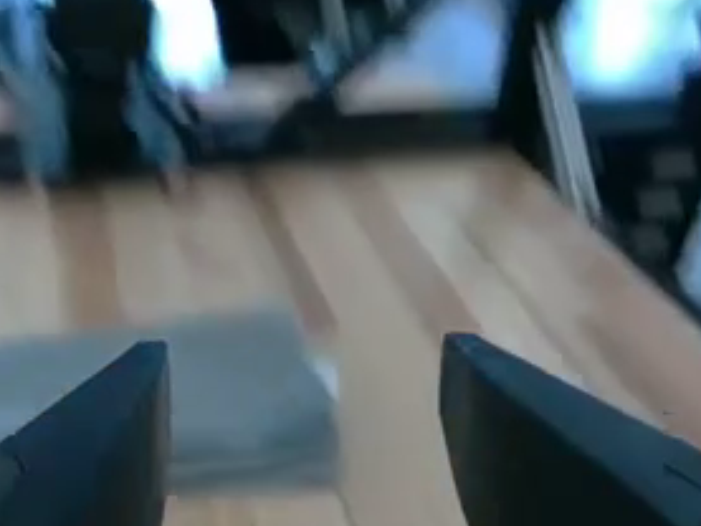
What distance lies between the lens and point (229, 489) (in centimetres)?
40.5

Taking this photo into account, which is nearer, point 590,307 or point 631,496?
point 631,496

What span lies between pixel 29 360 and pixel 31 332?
4.7 centimetres

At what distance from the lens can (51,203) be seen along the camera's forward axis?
0.600 meters

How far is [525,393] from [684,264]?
0.867 m

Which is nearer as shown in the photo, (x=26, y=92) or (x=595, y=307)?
(x=595, y=307)

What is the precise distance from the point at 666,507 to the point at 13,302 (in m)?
0.494

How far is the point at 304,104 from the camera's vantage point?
2.235 feet

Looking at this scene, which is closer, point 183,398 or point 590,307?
point 183,398

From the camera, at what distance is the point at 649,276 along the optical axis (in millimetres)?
611

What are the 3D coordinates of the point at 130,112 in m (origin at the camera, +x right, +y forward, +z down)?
(-0.170, 0.613, -0.116)

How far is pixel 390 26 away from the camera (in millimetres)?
658

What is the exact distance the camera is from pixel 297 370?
0.457 metres

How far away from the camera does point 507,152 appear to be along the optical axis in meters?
0.751

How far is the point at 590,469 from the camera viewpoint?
0.073 metres

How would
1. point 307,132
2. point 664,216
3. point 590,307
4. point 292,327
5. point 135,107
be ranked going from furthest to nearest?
point 664,216 → point 307,132 → point 135,107 → point 590,307 → point 292,327

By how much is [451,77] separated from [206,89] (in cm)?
24.9

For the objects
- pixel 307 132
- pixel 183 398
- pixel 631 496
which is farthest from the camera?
pixel 307 132

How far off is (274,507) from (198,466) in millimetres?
42

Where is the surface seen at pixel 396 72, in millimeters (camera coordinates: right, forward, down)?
(43, 841, -194)

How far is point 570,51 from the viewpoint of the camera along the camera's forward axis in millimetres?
697

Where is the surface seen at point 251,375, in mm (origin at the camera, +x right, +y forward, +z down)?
(-56, 455, 62)

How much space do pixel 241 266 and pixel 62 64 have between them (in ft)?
0.664
